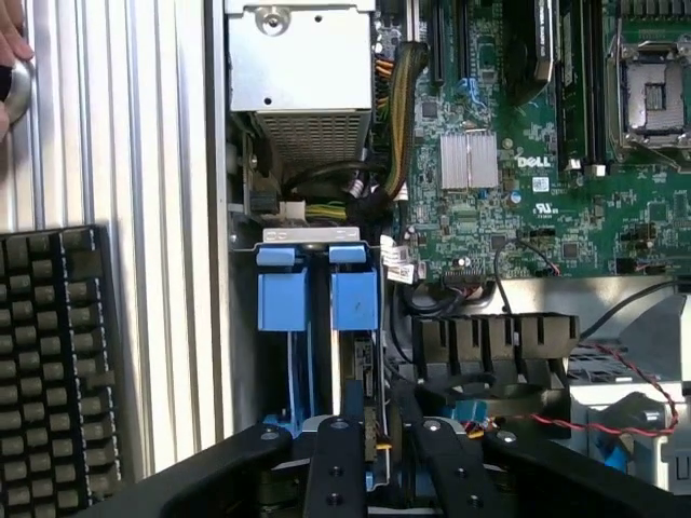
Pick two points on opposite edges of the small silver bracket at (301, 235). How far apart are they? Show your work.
True span: about 4.5 cm
Opposite edges: (262, 235), (360, 235)
Span in pixels = 360 - 262 = 98 px
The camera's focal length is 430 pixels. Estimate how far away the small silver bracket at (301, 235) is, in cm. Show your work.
Depth = focal length * true span / span in pixels = 430 * 4.5 / 98 = 19.7 cm
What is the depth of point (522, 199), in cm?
33.9
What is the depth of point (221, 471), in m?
0.09
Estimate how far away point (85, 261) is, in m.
0.33
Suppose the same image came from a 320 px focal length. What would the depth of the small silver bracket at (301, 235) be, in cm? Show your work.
Depth = focal length * true span / span in pixels = 320 * 4.5 / 98 = 14.7 cm
